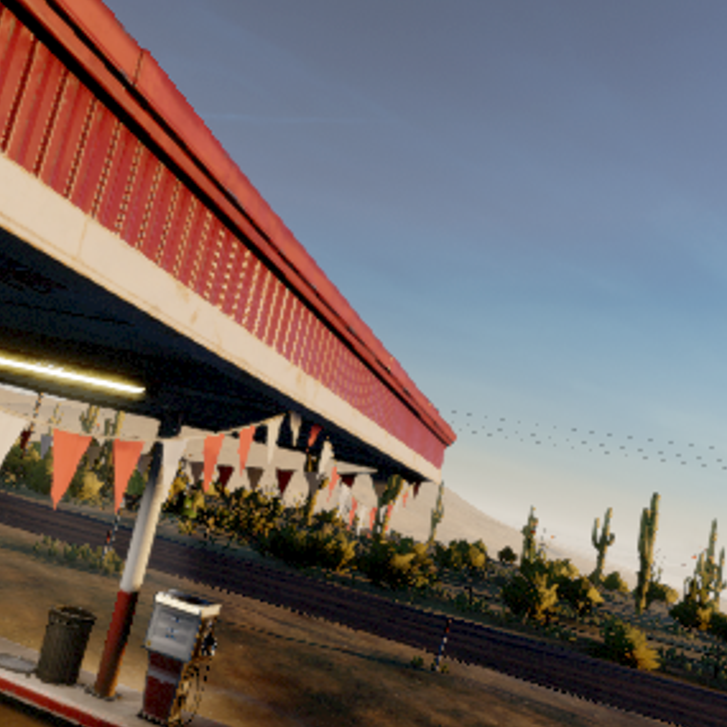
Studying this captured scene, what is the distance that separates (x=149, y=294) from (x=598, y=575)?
86.7m

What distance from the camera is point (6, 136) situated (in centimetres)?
227

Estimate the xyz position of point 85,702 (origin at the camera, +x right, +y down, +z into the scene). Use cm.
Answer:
(-358, 430, 1005)

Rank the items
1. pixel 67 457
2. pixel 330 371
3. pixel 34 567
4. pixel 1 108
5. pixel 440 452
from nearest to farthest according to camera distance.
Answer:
1. pixel 1 108
2. pixel 67 457
3. pixel 330 371
4. pixel 440 452
5. pixel 34 567

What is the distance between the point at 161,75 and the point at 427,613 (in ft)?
87.9

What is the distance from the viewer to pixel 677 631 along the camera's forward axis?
43.3 m

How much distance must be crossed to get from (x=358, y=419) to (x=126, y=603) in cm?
546

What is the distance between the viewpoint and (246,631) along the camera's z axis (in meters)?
17.1

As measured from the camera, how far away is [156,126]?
296 centimetres

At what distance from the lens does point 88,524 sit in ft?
94.2

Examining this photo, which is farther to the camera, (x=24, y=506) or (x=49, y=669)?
(x=24, y=506)

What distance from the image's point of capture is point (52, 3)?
2.24 meters

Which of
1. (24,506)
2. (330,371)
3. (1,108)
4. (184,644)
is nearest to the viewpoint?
(1,108)

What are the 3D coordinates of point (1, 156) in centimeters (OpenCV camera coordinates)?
(-107, -61, 223)

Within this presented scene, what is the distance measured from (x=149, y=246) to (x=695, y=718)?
67.8ft

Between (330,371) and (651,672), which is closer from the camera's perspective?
(330,371)

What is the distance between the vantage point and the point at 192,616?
1023 centimetres

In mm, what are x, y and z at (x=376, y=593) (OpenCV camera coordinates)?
(156, 8361, 30880)

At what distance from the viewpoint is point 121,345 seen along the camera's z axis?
7050mm

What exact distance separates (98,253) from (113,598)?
15836 millimetres

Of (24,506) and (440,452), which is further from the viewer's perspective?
(24,506)

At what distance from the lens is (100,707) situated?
1004 cm

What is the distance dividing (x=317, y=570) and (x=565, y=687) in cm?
1274
